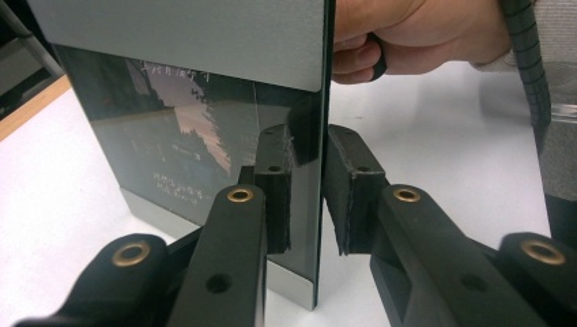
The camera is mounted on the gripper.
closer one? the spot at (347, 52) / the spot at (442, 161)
The spot at (347, 52).
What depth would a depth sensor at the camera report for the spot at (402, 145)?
Approximately 0.236 m.
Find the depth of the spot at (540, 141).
Approximately 0.221 m.
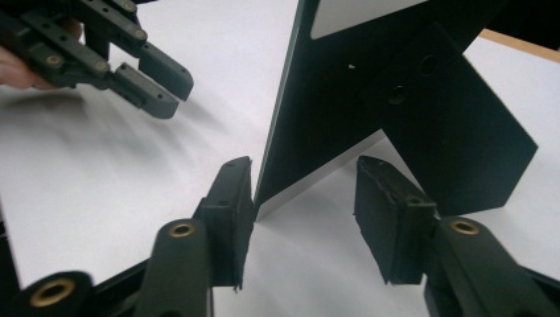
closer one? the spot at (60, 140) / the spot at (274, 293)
The spot at (274, 293).
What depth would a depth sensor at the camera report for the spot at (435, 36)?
Approximately 0.121 m.
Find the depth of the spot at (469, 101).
Approximately 0.134 m.
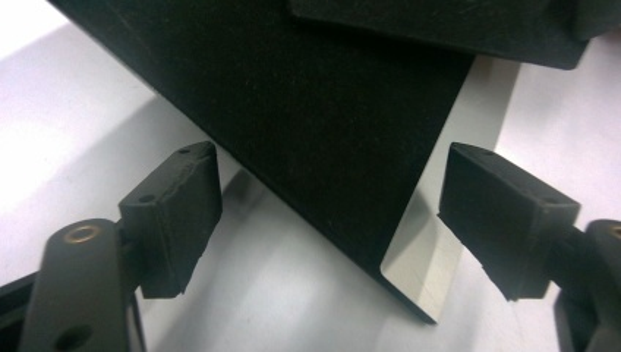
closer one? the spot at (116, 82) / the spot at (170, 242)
The spot at (170, 242).
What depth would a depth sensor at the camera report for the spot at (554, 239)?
Approximately 0.064 m.
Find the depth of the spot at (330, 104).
Approximately 0.105 m.
